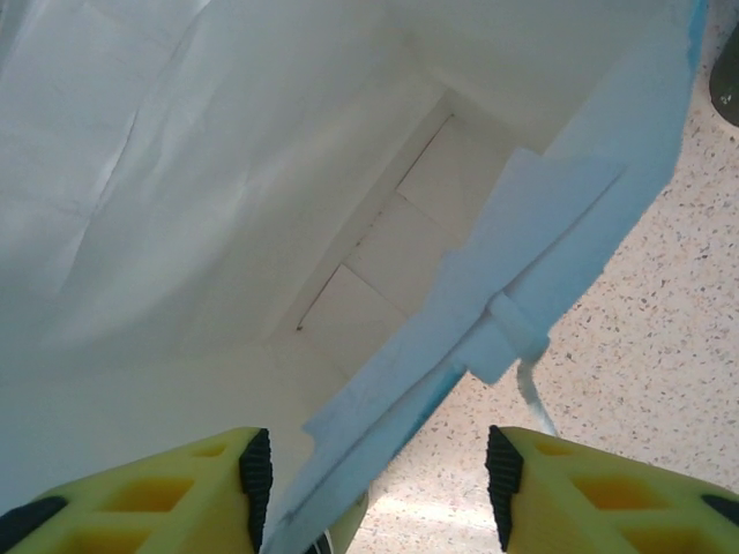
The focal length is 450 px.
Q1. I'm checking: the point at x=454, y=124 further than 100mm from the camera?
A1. Yes

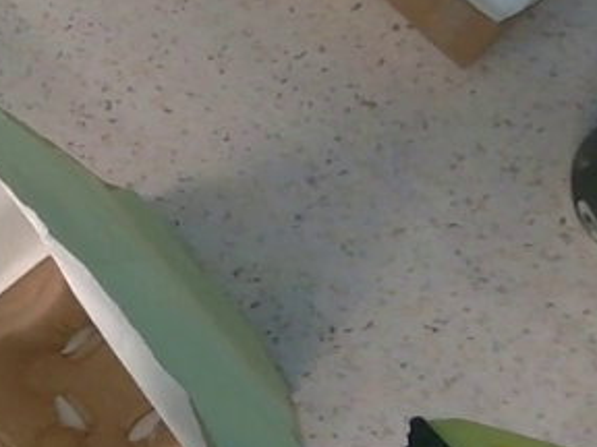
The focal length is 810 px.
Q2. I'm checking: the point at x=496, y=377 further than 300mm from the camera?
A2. Yes

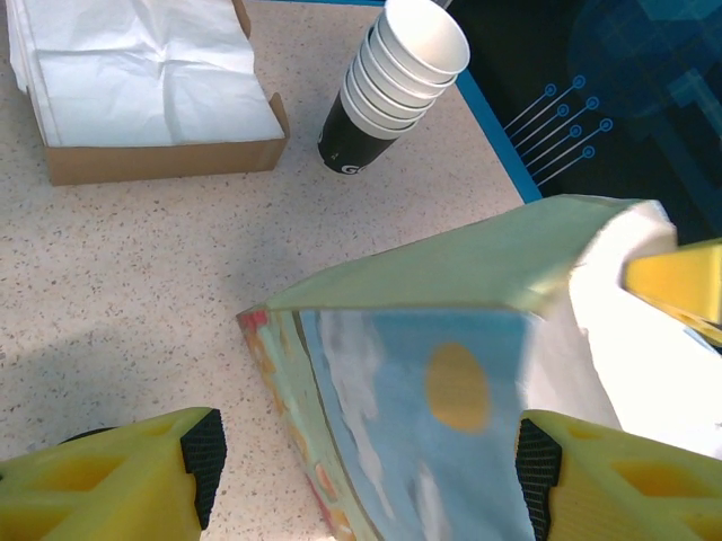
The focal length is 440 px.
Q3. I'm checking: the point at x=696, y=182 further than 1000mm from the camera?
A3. No

